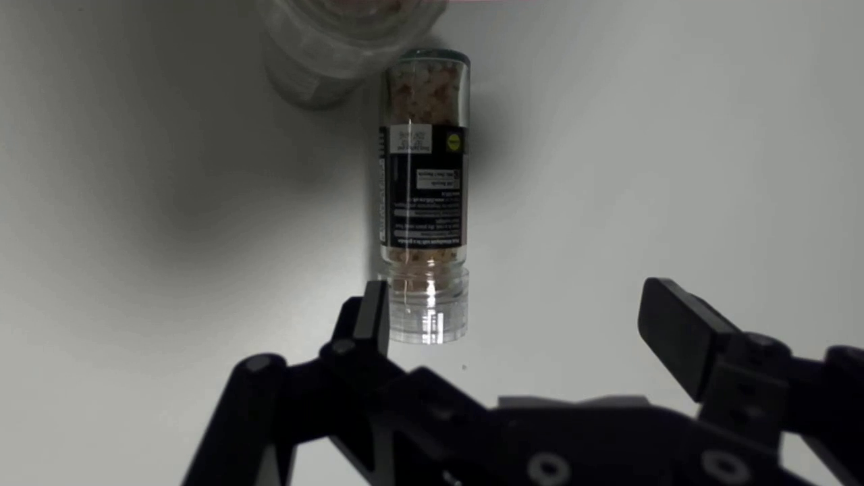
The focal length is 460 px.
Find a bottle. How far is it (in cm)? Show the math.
Position in the image: (427, 79)
Edge pixels: (423, 343), (424, 49)
Size in pixels = sqrt((424 - 423)^2 + (343 - 49)^2) = 294 px
True size ≈ 13.1 cm
Depth = focal length * true size / size in pixels = 460 * 13.1 / 294 = 20.5 cm
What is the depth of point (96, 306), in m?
0.206
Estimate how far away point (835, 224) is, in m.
0.355
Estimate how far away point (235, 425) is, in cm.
8.7
